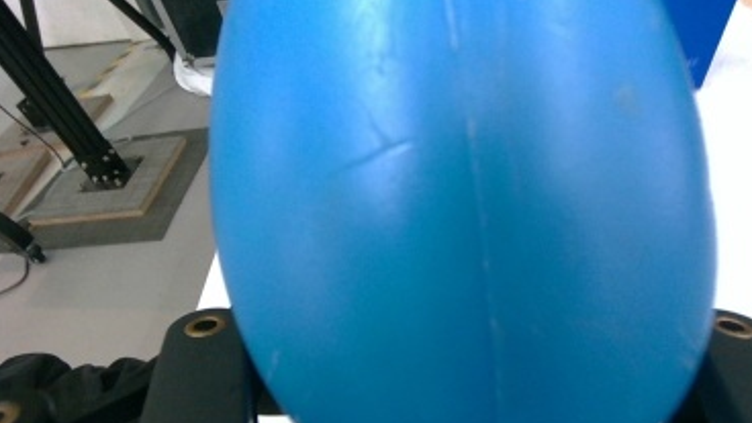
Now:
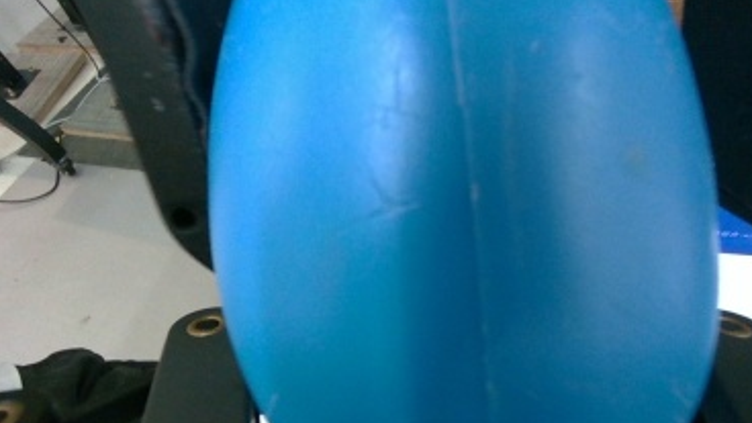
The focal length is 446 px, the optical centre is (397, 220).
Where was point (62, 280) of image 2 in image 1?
hidden
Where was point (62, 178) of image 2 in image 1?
[32, 267]
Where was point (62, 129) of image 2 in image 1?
[29, 222]
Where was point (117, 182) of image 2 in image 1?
[90, 260]
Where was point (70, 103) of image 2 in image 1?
[36, 196]
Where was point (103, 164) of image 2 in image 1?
[73, 246]
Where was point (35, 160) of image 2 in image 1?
[3, 255]
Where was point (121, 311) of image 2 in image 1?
hidden
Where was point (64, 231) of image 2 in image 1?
[38, 317]
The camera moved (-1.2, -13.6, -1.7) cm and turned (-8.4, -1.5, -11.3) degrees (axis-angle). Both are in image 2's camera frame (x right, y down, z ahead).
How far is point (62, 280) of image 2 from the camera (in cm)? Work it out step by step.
In image 1: hidden, so can't triangulate
Depth by eye ~ 111.9 cm
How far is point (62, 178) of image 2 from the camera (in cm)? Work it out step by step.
In image 1: (32, 267)
Lens distortion: small
With the camera's turn undone = (32, 267) rotated by (8.4, 1.5, 11.3) degrees = (53, 131)
Shift in y = 131 - 178 = -47 px
Pixels from centre = 131 - 220 = -89 px
Depth = (focal length * move down - pixels from centre * move ahead) / shift = (446 * (-13.6) - (-89) * (-1.7)) / (-47) = (-6065.6 - 151.3) / (-47) = -6216.9 / (-47) = 132.3 cm
